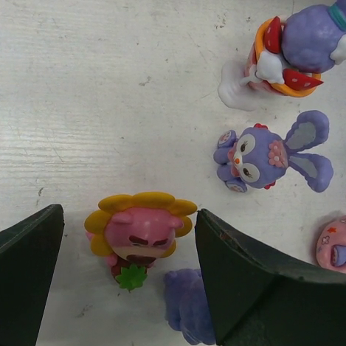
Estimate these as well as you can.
To be in line with the purple bunny at pixel x=190, y=305, the fingertips should slide 3cm right.
To center on the orange cup at pixel x=300, y=92, the arm must translate right.
The z-distance from the camera to the orange cup at pixel x=300, y=92 is 17cm.
